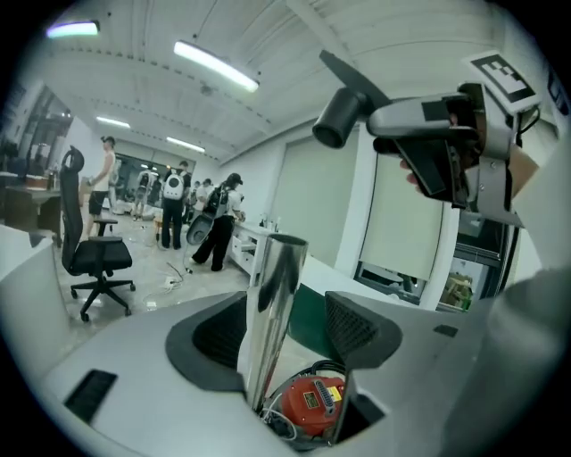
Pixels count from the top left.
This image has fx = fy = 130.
The point at (231,127) — depth?
Roughly 2.8 m.

The point at (288,160) — depth?
Roughly 2.5 m.

The point at (320,188) — depth?
Roughly 2.0 m.

The point at (259,143) — depth?
Roughly 3.2 m.

The point at (177,146) — depth?
Roughly 3.4 m.

The point at (281,215) — depth?
Roughly 2.4 m.

What distance is the point at (405,258) from the camera at?
I'd say 1.1 m.

